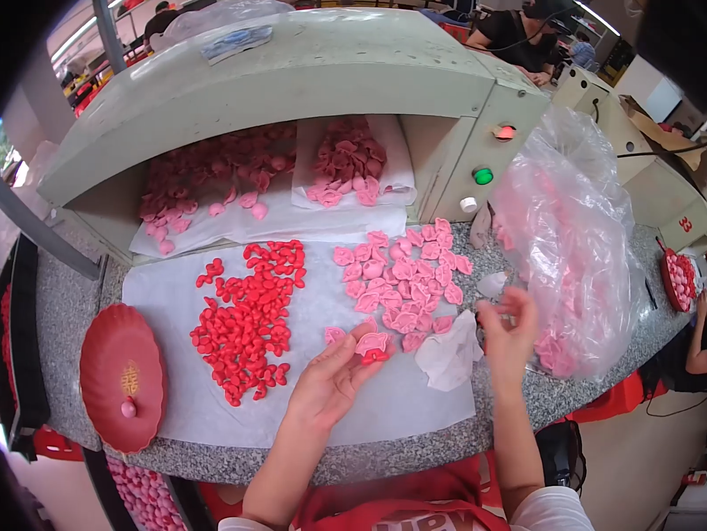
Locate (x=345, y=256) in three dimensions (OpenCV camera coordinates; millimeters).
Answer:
(-12, -14, 413)

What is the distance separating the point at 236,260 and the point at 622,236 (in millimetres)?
611

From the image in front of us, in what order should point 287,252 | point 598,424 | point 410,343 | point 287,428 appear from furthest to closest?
point 598,424 > point 287,252 > point 410,343 > point 287,428

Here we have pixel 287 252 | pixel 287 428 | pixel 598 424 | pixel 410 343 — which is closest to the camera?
pixel 287 428

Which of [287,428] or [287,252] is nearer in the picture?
[287,428]

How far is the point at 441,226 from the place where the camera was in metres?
0.439

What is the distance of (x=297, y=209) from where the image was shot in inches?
17.05

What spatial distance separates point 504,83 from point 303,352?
0.414m

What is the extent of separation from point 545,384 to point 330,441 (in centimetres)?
36.3

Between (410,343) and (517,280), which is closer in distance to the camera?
(410,343)

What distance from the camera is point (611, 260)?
10.90 inches

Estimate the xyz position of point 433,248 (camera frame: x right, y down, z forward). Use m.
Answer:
(0.128, -0.028, 0.421)

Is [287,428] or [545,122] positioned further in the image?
[545,122]

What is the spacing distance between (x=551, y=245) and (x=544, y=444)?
1.711 feet

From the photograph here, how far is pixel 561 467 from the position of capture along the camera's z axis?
373 millimetres

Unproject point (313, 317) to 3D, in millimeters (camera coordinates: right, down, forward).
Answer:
(-58, 74, 383)

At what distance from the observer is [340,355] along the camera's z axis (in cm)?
27.7

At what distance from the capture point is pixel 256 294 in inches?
14.45

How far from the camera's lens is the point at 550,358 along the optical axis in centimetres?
34.3

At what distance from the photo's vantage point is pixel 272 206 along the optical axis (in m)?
0.437

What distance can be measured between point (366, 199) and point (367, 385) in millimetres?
290

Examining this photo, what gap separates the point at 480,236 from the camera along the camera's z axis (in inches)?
16.45

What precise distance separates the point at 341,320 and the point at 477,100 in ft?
1.081
